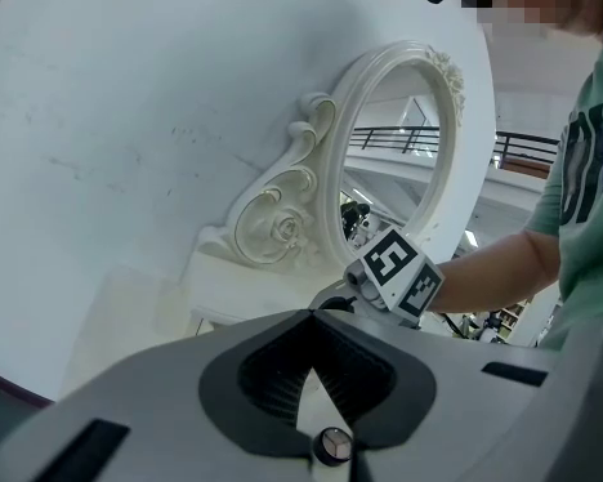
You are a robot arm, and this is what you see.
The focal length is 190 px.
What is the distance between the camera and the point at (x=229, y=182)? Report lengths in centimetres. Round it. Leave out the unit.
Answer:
30
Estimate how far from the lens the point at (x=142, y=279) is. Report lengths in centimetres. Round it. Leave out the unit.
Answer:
30
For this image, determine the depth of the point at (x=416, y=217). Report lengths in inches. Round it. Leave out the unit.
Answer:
23
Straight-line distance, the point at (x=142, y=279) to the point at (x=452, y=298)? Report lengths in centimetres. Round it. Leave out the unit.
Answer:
50
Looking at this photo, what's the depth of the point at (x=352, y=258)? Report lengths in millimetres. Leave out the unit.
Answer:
462
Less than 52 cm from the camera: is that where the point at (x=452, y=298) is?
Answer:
Yep.
